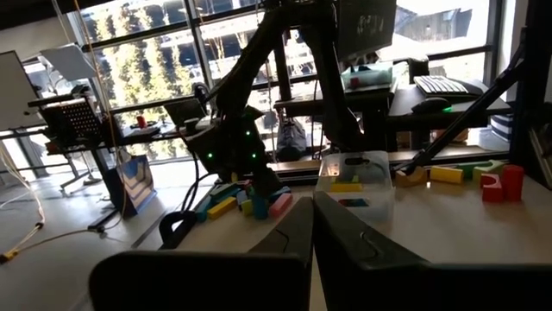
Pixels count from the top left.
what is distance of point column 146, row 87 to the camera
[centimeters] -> 345 cm
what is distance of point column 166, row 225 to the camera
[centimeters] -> 61 cm
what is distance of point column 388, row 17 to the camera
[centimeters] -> 122 cm
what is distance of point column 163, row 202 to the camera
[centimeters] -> 280 cm
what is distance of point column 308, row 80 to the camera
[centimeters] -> 316 cm
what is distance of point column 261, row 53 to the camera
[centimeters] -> 52 cm
